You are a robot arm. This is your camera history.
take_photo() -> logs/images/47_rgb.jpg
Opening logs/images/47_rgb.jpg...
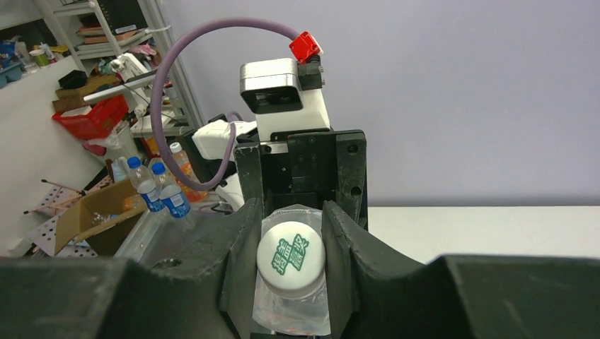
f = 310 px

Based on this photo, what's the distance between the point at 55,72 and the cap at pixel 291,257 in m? 2.960 m
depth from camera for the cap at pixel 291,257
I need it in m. 0.129 m
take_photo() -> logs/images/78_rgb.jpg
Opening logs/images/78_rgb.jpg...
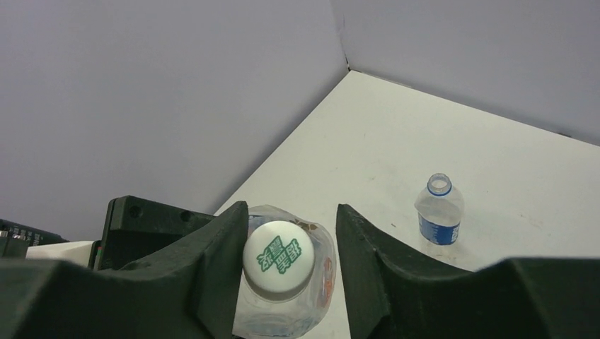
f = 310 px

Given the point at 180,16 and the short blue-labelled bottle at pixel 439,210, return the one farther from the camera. The point at 180,16
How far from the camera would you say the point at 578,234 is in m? 0.512 m
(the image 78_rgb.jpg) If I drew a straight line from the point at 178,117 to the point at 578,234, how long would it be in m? 0.767 m
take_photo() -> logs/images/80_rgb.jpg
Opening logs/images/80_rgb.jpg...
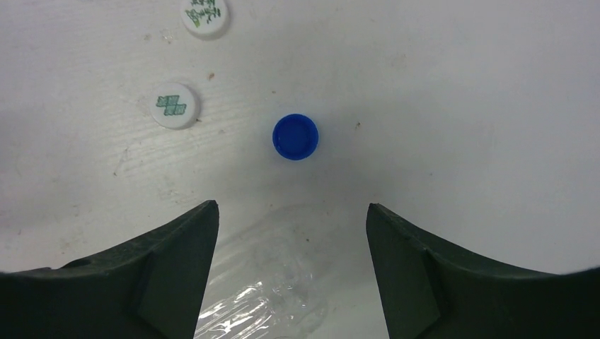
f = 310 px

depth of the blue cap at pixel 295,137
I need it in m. 0.206 m
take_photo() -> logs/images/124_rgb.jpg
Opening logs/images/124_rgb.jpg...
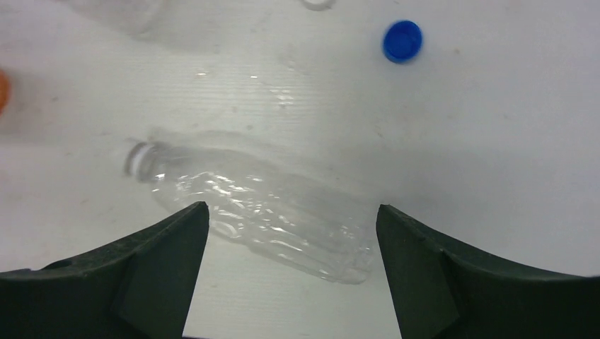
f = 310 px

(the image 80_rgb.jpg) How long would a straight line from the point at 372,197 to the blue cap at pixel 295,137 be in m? 0.072 m
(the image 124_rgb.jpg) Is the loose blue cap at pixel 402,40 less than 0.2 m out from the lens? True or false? False
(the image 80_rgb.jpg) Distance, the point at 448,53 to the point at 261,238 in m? 0.190 m
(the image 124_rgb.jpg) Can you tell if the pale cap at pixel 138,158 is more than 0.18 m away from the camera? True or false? True
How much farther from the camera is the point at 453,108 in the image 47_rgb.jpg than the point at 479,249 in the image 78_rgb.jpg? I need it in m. 0.116 m
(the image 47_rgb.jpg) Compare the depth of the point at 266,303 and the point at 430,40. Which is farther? The point at 430,40
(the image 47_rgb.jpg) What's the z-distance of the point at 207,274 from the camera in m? 0.062 m
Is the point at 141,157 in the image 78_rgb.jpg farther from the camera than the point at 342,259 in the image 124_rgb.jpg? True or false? True
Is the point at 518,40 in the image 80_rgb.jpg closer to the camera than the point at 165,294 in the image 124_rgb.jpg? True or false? False
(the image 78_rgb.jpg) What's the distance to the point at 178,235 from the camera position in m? 0.207 m
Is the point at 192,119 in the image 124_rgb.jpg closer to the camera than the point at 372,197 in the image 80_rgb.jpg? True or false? False
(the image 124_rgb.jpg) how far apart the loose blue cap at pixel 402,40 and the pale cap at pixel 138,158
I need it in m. 0.248 m
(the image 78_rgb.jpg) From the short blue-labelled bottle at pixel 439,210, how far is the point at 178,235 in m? 0.365 m
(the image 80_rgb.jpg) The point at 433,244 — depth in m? 0.091 m
